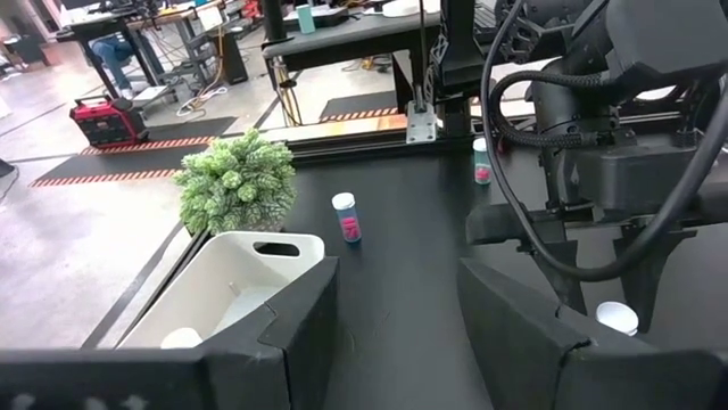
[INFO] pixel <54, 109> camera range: 3963 mm
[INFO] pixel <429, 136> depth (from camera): 630 mm
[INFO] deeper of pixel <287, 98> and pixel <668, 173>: pixel <287, 98>
